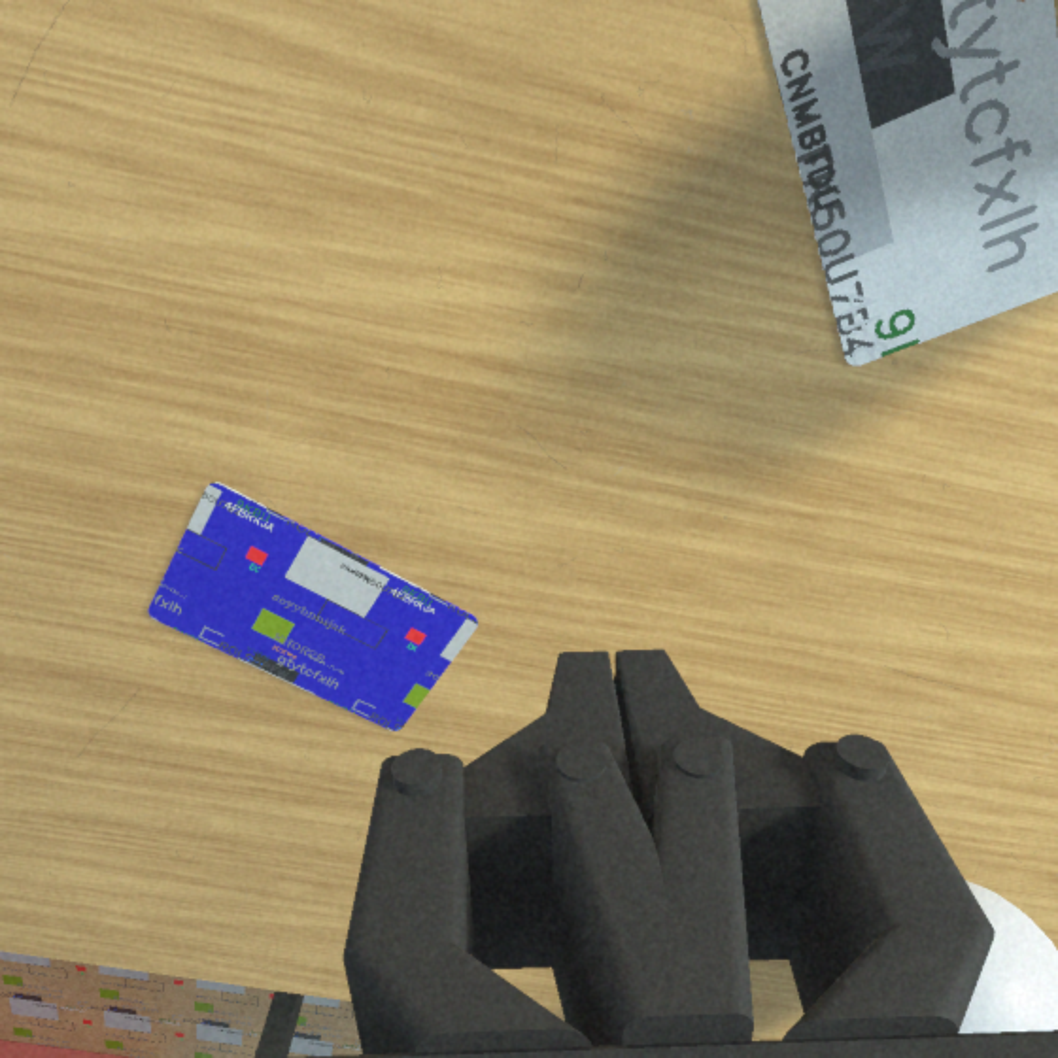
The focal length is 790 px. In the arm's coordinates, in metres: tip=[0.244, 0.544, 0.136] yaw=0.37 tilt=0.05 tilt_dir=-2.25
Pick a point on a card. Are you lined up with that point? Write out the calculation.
Card: at (922, 157)
Spot straight below the gripper: (580, 397)
Gap right in the image ≈ 0.074 m
Gap up in the image ≈ 0.054 m
Image right, in the arm's axes = (cos(yaw), sin(yaw)) = (cos(0.37), sin(0.37)) = (0.932, 0.362)
Image up, in the arm's axes = (-sin(yaw), cos(yaw)) = (-0.362, 0.932)
Move = gap right × image right + gap up × image up = 0.074 × (0.932, 0.362) + 0.054 × (-0.362, 0.932) = (0.049, 0.077) m
Target = tip + move = (0.244, 0.544) + (0.049, 0.077) = (0.293, 0.621) m
Distance to move = √(0.049² + 0.077²) = 0.091 m
Lined up (within 0.02 m)? 0.091 ≥ 0.02, so no
